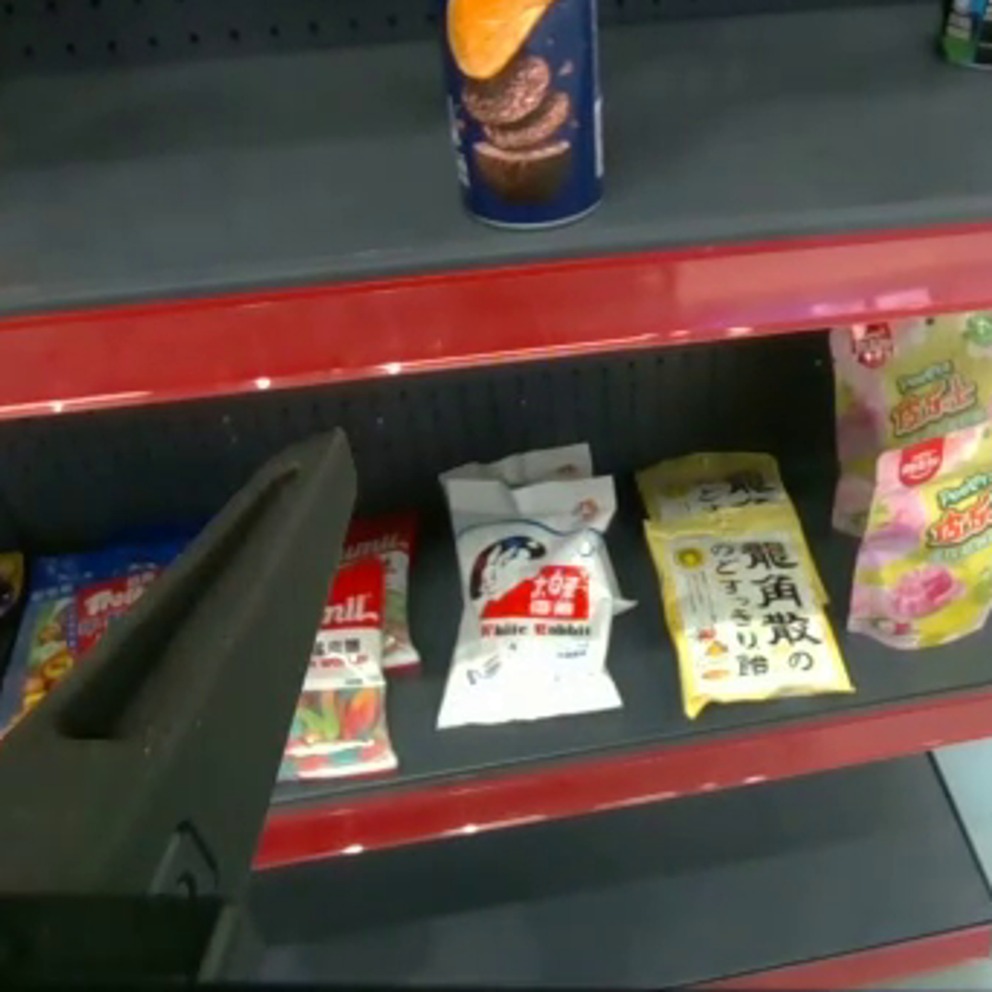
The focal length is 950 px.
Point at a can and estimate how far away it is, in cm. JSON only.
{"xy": [520, 15], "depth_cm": 35.5}
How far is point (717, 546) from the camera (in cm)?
83.4
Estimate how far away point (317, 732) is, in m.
0.712
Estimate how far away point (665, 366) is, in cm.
86.1
